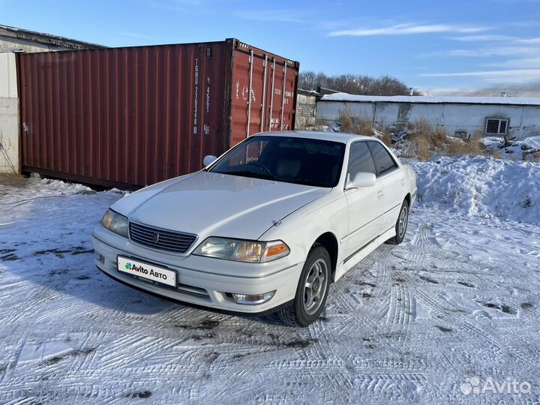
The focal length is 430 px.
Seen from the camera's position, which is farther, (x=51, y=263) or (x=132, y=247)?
(x=51, y=263)

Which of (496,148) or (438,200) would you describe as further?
(496,148)

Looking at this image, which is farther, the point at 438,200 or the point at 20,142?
the point at 20,142

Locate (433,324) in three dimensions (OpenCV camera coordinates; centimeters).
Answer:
(134, 100, 353)

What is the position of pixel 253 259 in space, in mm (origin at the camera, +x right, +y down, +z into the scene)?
(-111, 372, 2820)

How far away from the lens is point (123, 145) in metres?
8.61

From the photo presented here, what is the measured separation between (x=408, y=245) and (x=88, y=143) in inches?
270

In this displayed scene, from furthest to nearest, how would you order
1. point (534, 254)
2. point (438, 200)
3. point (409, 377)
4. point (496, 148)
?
point (496, 148)
point (438, 200)
point (534, 254)
point (409, 377)

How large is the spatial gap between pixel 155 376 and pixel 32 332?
1.11 meters

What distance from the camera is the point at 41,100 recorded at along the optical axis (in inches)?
383

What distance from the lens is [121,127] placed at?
8.59m

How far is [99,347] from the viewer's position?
9.65 ft

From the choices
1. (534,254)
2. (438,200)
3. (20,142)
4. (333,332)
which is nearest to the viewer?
(333,332)

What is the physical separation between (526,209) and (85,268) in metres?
7.38

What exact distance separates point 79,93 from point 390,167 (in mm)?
6940

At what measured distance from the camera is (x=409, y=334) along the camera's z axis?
10.9ft

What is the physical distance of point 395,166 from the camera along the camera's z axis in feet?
17.8

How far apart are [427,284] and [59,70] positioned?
8640 mm

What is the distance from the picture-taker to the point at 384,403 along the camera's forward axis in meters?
2.50

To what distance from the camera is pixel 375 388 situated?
8.63ft

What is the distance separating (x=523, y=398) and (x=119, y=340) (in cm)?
264

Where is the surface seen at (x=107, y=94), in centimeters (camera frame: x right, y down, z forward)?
(-327, -218, 862)

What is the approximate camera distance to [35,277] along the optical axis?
405 centimetres
